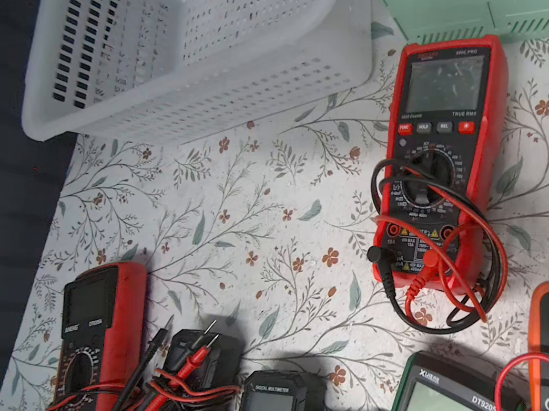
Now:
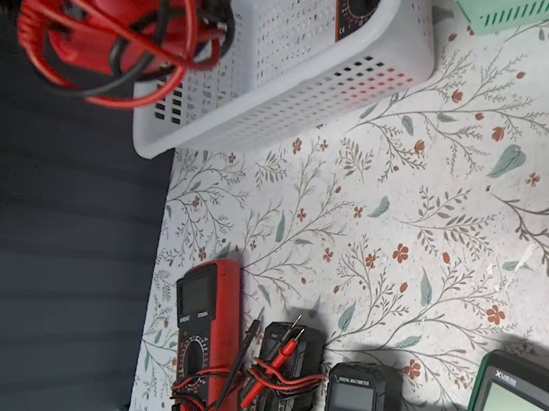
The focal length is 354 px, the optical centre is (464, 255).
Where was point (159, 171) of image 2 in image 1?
[54, 165]
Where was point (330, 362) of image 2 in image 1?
[247, 372]
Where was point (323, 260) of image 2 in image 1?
[245, 264]
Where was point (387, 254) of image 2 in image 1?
[316, 258]
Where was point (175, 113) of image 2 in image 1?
[79, 97]
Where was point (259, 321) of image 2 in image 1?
[166, 330]
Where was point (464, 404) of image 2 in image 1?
[389, 408]
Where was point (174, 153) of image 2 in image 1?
[74, 141]
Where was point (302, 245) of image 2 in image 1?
[223, 248]
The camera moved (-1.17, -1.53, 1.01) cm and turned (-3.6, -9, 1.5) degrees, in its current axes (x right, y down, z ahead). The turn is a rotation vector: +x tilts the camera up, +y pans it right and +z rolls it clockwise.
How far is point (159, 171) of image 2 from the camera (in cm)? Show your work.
In image 1: (54, 165)
Lens distortion: small, but non-square pixels can throw off triangulation
Depth ≈ 55.6 cm
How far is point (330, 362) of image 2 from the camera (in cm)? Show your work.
In image 1: (247, 372)
Lens distortion: small, but non-square pixels can throw off triangulation
Depth ≈ 35.7 cm
